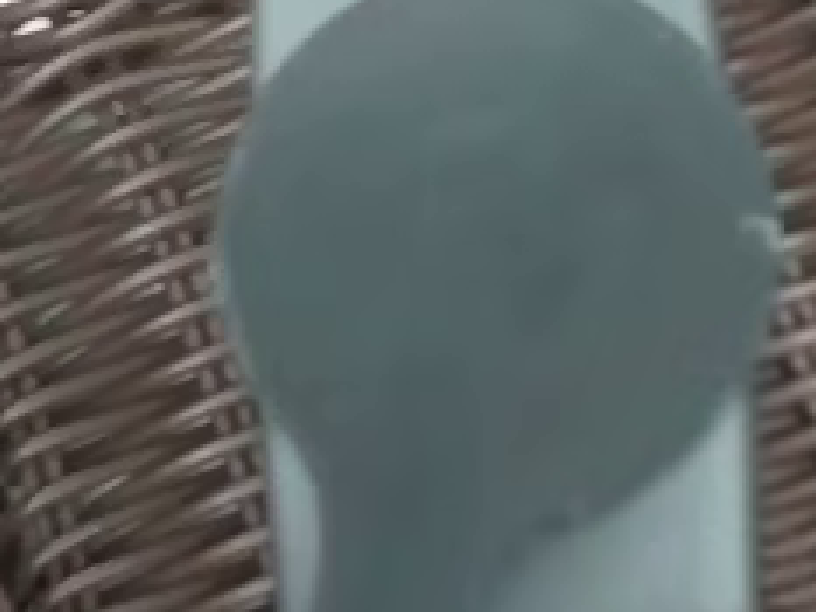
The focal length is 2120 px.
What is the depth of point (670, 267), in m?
0.123
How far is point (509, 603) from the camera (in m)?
0.148
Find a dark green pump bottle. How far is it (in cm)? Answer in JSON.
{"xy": [502, 347], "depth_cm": 12.3}
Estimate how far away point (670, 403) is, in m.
0.125
